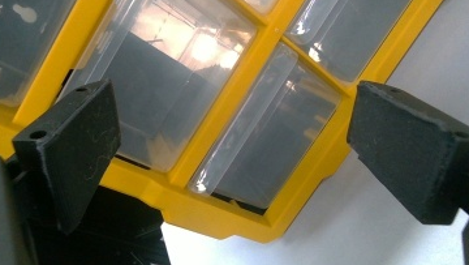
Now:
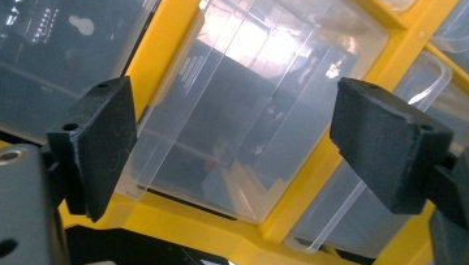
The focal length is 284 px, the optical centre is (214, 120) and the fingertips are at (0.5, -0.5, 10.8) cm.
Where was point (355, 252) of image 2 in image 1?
[251, 203]
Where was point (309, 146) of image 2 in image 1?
[205, 113]
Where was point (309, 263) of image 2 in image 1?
[209, 204]
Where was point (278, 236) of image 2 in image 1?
[182, 181]
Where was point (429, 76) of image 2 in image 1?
[283, 61]
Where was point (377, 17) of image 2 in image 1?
[248, 17]
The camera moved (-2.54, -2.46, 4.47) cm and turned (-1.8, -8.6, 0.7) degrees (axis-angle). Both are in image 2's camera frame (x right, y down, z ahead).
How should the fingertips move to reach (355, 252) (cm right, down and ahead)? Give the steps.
Same point in image 1: (251, 203)
Lens distortion: small
Without the rotation = (251, 203) rotated by (1.8, 8.6, -0.7) degrees = (296, 195)
Parallax in x = 296 − 355 = -59 px
Pixels from centre = 296 − 214 = 82 px
Depth = (focal length × move right − pixels from centre × move ahead) / parallax = (284 × (-2.54) − 82 × 4.47) / (-59) = (-721.36 − 366.54) / (-59) = -1087.9 / (-59) = 18.4 cm
Right of the camera ≈ 9.2 cm
Down from the camera ≈ 8.7 cm
From the fingertips = (right, down, depth) − fingertips = (9.2, 8.7, 18.4) − (0.5, -0.5, 10.8) = (8.7, 9.2, 7.6) cm
Between the fingers? no
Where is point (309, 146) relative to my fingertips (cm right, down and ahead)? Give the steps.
Same point in image 1: (205, 113)
Lens distortion: small
Without the rotation = (205, 113) rotated by (1.8, 8.6, -0.7) degrees = (248, 104)
Parallax in x = 248 − 309 = -61 px
Pixels from centre = 248 − 214 = 34 px
Depth = (focal length × move right − pixels from centre × move ahead) / parallax = (284 × (-2.54) − 34 × 4.47) / (-61) = (-721.36 − 151.98) / (-61) = -873.34 / (-61) = 14.3 cm
Right of the camera = (x − centre x) × depth / focal length = (309 − 214) × 14.3 / 284 = 4.8 cm
Down from the camera = (y − centre y) × depth / focal length = (146 − 120) × 14.3 / 284 = 1.3 cm
From the fingertips = (right, down, depth) − fingertips = (4.8, 1.3, 14.3) − (0.5, -0.5, 10.8) = (4.3, 1.8, 3.5) cm
Between the fingers? no
